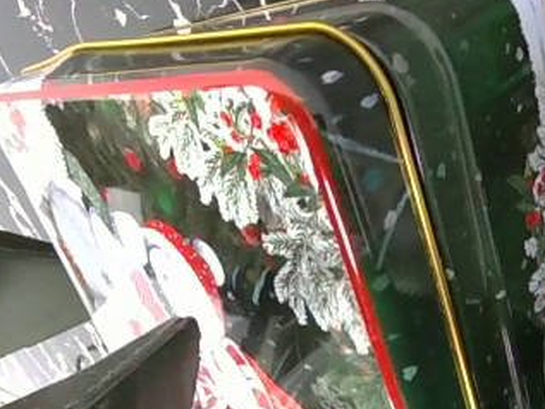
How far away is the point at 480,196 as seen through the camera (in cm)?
12.1

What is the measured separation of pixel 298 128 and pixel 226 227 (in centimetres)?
4.1

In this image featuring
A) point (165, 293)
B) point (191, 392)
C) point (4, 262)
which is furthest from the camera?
point (4, 262)

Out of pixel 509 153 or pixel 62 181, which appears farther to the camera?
pixel 62 181

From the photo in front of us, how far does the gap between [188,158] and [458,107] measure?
0.05m

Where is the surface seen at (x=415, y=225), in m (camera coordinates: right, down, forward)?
(0.024, 0.004, 0.113)

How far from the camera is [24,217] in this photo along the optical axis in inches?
17.91

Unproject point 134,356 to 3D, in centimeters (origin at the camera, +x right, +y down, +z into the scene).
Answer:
(-2.3, 2.6, 11.9)

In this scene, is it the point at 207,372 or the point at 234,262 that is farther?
the point at 207,372

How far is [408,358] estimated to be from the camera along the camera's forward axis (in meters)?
0.12

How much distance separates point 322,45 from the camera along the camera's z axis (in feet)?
0.37

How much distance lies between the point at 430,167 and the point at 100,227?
113 mm

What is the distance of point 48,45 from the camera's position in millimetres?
317

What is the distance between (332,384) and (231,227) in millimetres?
38

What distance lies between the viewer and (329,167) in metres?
0.11

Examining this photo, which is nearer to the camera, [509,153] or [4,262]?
[509,153]

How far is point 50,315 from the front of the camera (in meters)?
0.28

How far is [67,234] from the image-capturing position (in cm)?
22.1

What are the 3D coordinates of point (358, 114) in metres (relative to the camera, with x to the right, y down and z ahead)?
(0.014, -0.014, 0.106)

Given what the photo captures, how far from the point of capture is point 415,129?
0.360 feet

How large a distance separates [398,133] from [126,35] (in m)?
0.18

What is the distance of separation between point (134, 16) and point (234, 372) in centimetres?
14.3

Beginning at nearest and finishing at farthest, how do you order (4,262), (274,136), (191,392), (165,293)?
1. (274,136)
2. (191,392)
3. (165,293)
4. (4,262)
